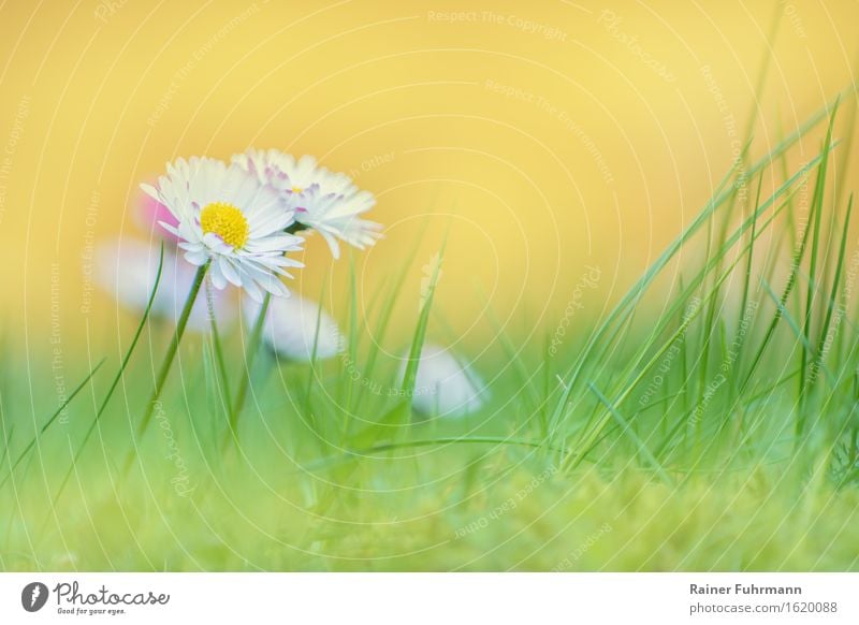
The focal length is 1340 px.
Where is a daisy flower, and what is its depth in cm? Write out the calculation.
Pixel: (229, 223)
Edges: (169, 165), (287, 290)
Span in the image = sqrt((287 - 169)**2 + (290 - 165)**2) = 172 px
True span ~ 2.4 cm
Distance from the camera = focal length * true span / span in the image = 1340 * 2.4 / 172 = 18.7 cm
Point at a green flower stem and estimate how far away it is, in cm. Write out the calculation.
Pixel: (172, 348)
Edges: (140, 436), (204, 264)
Span in the image = sqrt((204 - 140)**2 + (436 - 264)**2) = 184 px
True span ~ 2.6 cm
Distance from the camera = focal length * true span / span in the image = 1340 * 2.6 / 184 = 18.9 cm
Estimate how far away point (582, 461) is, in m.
0.188
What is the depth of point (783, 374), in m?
0.193
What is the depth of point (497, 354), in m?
0.196
